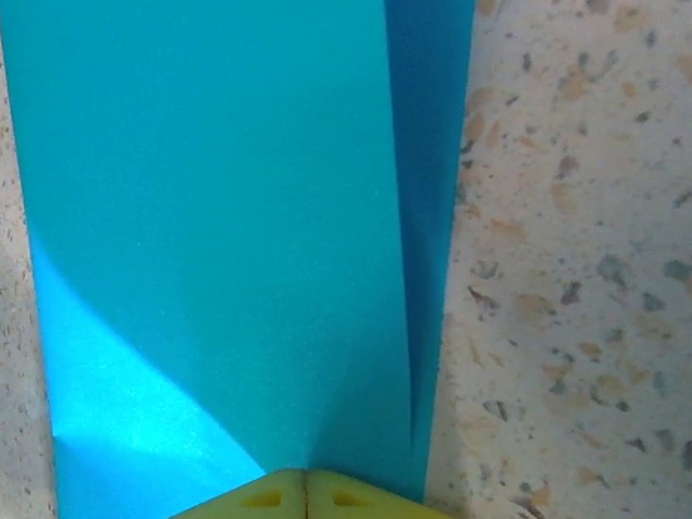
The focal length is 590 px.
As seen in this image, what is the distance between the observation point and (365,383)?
0.08 meters

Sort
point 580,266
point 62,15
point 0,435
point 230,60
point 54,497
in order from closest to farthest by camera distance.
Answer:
point 580,266 < point 230,60 < point 62,15 < point 54,497 < point 0,435

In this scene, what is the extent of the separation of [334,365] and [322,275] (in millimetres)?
13

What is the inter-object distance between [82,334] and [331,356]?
7.4 centimetres

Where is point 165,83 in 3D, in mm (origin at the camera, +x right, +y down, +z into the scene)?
(-31, -30, 98)

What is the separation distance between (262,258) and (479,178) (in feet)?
0.12

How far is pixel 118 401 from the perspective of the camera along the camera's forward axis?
0.12 metres

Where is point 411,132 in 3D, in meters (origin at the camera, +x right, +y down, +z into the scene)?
(0.008, -0.016, 0.074)

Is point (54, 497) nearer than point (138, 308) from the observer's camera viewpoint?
No

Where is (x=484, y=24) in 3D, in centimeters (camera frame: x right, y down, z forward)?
(1.6, -2.7, 7.0)

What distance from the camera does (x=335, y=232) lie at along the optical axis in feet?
0.27

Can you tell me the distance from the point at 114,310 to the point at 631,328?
0.320ft

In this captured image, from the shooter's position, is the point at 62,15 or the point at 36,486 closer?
the point at 62,15

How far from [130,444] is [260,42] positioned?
0.292 feet

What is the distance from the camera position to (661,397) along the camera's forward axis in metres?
0.06

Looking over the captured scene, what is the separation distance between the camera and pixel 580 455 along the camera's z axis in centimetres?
6.7

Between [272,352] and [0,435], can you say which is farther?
[0,435]

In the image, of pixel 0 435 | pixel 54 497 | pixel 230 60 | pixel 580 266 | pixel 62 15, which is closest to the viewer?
pixel 580 266

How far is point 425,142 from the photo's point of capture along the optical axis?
0.07 metres

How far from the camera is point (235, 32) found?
0.285ft

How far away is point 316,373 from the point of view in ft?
0.28

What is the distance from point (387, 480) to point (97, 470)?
3.39 inches

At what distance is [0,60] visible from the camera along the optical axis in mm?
160
